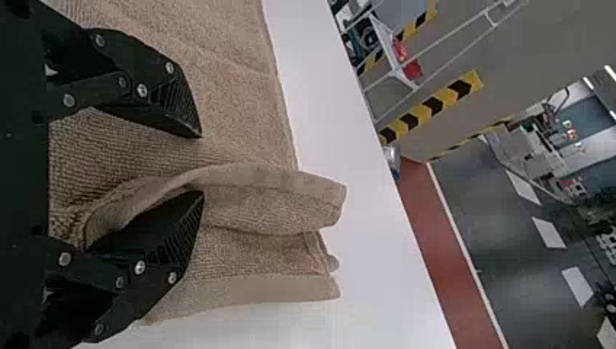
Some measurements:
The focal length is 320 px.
From the camera, how far is the spot at pixel (531, 178)? (Unit: m) Digits only.
7.08
From the camera, how far is the spot at pixel (445, 191)? (Unit: m) Digits only.
3.07
From the camera, how far is the spot at pixel (228, 245)? (Unit: m) Digits only.
0.21
From the camera, how far is the spot at pixel (295, 69)? (Unit: m) Digits only.
0.38
From the camera, how far is the spot at pixel (544, 92)? (Unit: m) Digits only.
2.20
From the camera, how far is the spot at pixel (531, 230)? (Unit: m) Digits only.
4.93
What's the depth of the spot at pixel (435, 258) in this frame? (Unit: m) Digits only.
2.27
What is the Euclidean distance between the spot at pixel (295, 69) and the spot at pixel (531, 230)? (Unit: m) Digits only.
5.81
